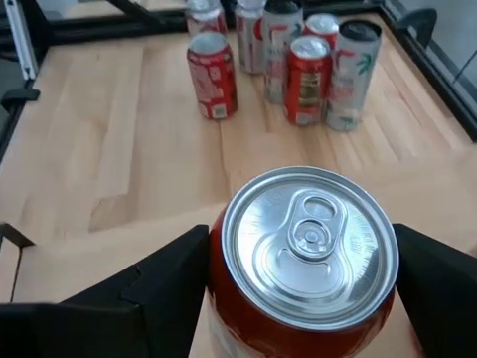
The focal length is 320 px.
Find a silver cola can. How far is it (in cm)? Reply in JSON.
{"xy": [282, 20], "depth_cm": 43.8}
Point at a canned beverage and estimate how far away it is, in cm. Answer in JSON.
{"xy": [305, 268], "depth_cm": 8.9}
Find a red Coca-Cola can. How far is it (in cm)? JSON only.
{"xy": [210, 56], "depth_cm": 43.9}
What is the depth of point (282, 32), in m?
0.450
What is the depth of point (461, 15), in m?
2.434
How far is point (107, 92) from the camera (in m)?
0.576
